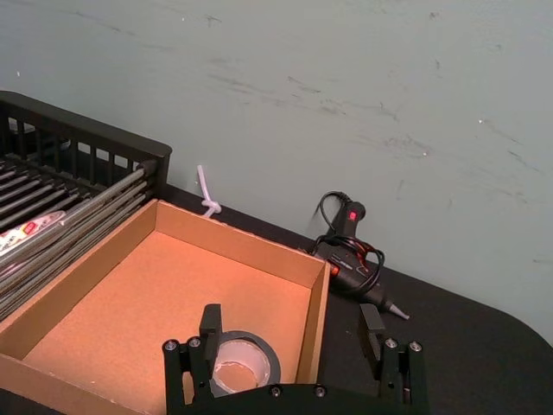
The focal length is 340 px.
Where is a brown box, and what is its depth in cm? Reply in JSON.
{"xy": [81, 345], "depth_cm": 24.9}
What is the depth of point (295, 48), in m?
0.370
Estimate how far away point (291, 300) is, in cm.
34.8
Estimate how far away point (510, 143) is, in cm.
36.2
